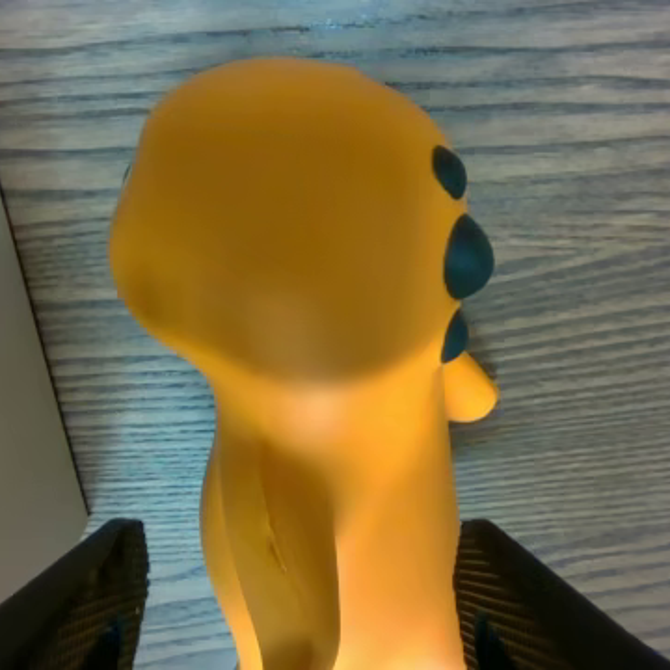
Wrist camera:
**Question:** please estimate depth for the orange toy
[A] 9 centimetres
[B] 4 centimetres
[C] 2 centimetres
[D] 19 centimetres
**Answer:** A

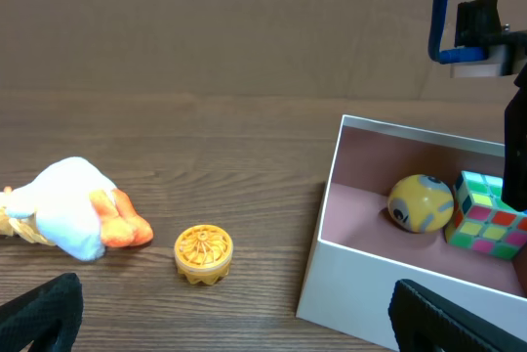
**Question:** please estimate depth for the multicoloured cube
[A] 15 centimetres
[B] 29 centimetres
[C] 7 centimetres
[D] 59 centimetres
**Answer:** B

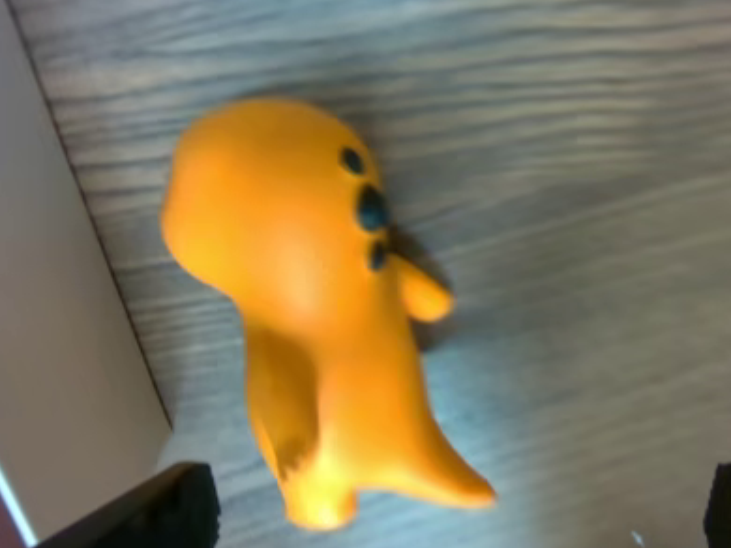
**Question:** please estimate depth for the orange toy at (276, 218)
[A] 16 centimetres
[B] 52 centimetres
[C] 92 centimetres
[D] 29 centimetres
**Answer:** A

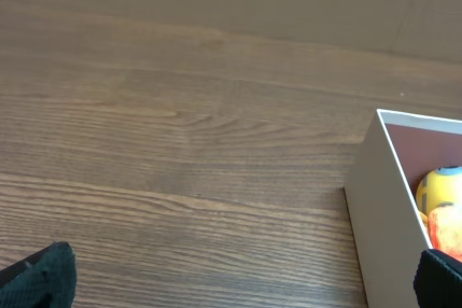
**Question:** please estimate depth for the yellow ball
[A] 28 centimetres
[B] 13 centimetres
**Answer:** A

